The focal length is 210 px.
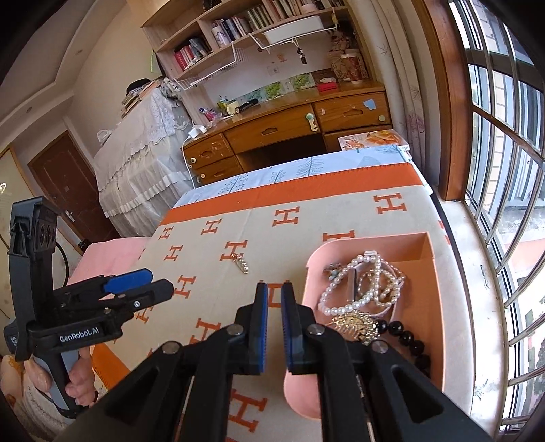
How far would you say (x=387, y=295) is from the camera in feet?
0.59

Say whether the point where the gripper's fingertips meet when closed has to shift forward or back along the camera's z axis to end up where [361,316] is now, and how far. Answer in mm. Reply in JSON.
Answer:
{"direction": "forward", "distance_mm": 40}

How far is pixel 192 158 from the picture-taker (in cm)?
116.1

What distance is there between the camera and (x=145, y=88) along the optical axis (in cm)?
101.9

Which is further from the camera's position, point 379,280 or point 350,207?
point 350,207

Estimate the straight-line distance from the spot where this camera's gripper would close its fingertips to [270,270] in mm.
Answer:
160

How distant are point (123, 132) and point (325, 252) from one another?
188.8 cm

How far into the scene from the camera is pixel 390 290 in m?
0.18

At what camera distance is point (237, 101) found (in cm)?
126.7

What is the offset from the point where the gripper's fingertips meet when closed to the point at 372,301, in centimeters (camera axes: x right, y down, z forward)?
(10.0, 3.1, 5.7)

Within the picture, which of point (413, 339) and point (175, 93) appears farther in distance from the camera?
point (175, 93)

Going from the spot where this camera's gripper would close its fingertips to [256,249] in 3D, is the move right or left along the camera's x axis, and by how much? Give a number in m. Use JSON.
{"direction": "left", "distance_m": 0.027}

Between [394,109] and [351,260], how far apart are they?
0.84m

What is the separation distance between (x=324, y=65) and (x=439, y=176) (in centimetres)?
96.9

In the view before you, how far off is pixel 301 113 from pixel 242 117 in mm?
339

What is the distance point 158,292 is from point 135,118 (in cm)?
166.3

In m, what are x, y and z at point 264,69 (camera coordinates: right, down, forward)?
(-0.061, -1.132, 1.097)

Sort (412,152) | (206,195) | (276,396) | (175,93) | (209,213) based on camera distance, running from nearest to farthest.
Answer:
(276,396), (209,213), (206,195), (412,152), (175,93)

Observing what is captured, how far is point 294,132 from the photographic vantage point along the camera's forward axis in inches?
35.93

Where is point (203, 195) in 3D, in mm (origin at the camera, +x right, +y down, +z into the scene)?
(-203, -115, 582)

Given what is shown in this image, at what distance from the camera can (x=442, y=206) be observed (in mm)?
623

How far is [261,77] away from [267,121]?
1.969ft

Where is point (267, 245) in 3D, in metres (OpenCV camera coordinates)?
(-0.009, 0.017, 0.326)

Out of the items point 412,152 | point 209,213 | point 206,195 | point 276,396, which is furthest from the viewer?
point 412,152

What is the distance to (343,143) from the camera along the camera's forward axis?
0.69m

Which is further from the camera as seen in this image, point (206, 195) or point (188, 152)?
point (188, 152)

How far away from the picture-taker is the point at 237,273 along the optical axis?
310mm
